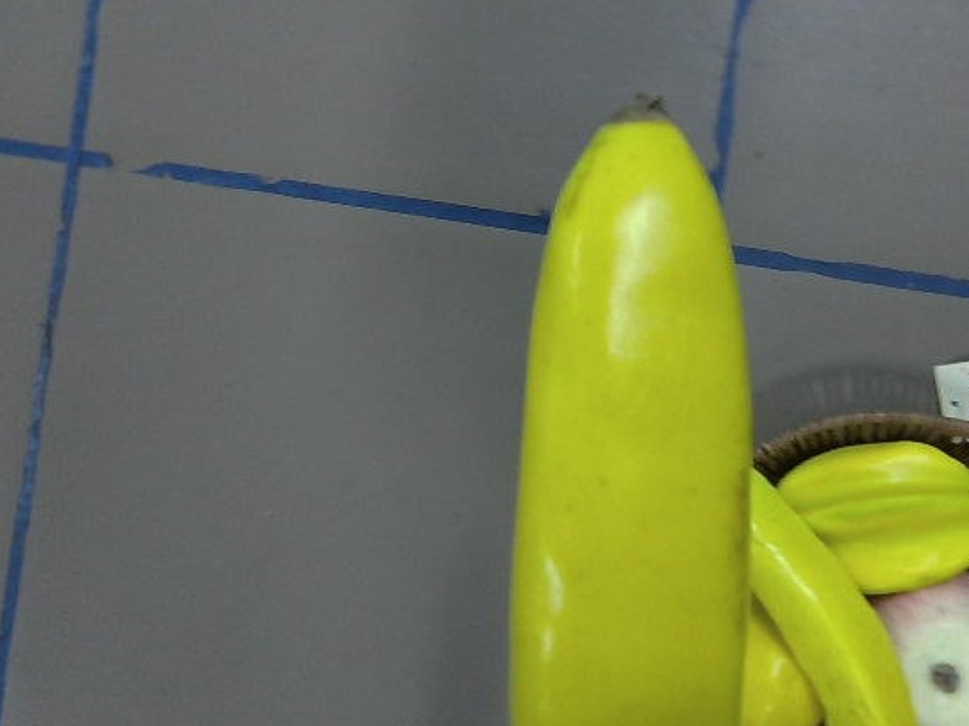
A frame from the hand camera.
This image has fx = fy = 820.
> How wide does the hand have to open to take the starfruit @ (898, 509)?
72 mm
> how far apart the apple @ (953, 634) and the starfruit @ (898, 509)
61 mm
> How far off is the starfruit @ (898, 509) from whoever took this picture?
380 mm
